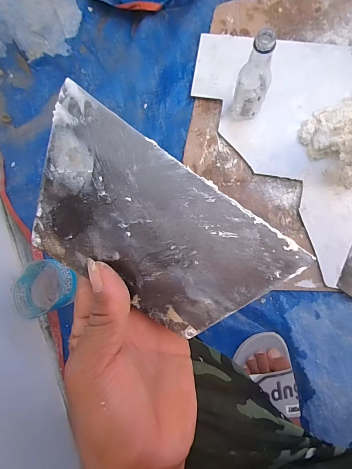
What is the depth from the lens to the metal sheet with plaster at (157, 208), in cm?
16.2
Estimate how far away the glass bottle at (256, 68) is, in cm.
51.0
